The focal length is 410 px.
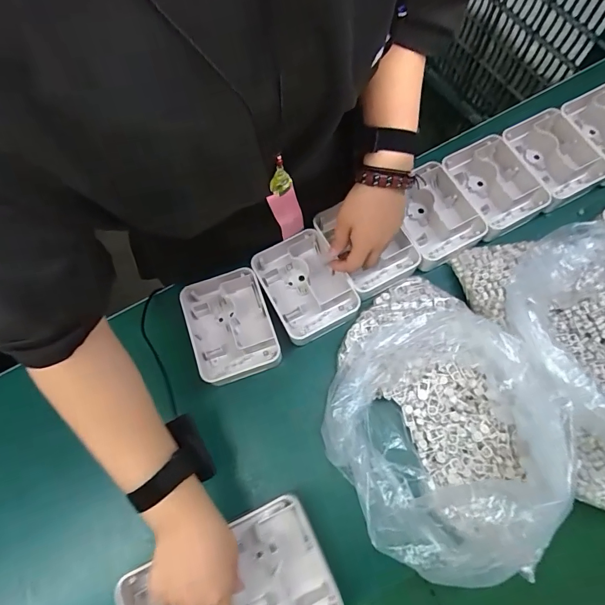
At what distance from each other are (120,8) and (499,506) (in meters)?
0.42

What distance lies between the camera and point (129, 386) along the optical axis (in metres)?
0.38

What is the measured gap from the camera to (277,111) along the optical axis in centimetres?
27.1

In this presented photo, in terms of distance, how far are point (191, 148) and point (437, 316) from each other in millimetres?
347

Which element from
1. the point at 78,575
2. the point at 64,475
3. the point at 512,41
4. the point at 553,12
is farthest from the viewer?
the point at 512,41

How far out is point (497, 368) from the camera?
17.76 inches

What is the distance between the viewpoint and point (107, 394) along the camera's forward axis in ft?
1.21

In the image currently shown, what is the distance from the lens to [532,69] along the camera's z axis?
849 mm

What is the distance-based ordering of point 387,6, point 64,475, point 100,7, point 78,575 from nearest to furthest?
point 100,7 → point 387,6 → point 78,575 → point 64,475

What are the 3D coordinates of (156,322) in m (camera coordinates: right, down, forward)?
(-0.191, 0.026, 0.536)

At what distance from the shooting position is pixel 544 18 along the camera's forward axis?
2.561 ft

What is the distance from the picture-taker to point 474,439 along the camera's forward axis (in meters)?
0.46

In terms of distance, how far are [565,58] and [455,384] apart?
2.354 feet

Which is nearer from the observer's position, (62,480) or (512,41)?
(62,480)

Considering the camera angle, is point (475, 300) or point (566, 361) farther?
point (475, 300)

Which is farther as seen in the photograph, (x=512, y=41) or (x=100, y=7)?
(x=512, y=41)

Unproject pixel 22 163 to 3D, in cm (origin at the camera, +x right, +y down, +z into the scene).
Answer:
(-14.8, -7.4, 21.7)

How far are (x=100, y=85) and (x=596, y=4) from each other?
0.87m

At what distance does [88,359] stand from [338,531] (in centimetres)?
32.8

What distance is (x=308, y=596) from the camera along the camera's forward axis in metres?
0.41

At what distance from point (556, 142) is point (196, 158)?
0.54m

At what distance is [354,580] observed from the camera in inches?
17.23

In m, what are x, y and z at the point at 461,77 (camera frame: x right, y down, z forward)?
(0.389, -0.552, 1.004)
